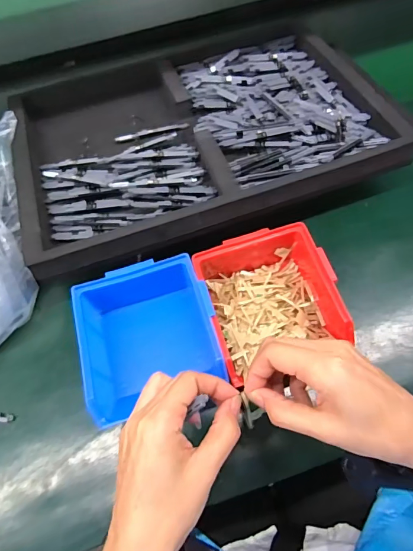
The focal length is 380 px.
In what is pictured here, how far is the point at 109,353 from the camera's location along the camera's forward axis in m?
0.40

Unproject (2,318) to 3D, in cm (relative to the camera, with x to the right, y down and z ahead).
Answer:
(-21.2, 4.5, 39.3)

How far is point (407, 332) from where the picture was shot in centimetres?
39.5

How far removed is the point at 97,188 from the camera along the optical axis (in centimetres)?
42.8

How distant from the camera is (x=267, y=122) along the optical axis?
0.46 meters

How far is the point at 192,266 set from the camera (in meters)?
0.37

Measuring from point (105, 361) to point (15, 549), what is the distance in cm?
17.8

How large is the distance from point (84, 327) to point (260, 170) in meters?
0.25

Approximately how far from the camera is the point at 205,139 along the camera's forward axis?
43.5cm

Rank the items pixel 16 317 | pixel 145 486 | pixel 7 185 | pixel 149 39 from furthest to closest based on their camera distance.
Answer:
pixel 149 39 > pixel 7 185 > pixel 16 317 > pixel 145 486

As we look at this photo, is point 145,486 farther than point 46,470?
No

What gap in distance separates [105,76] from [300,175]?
1.014ft

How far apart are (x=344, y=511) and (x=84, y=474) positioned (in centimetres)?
33.9

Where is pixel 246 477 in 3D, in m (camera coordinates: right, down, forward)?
(0.037, 0.190, 0.349)

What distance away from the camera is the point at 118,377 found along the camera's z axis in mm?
396

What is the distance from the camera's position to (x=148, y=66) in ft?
1.69

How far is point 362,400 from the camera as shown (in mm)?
227

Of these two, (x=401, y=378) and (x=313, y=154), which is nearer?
(x=401, y=378)

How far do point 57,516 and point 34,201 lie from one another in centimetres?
30.9

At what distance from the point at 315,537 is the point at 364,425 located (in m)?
0.31

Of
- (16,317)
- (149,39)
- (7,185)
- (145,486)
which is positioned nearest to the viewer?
(145,486)

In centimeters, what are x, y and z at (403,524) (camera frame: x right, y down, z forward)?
(23.6, 29.8, 44.4)

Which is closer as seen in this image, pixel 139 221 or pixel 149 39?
pixel 139 221
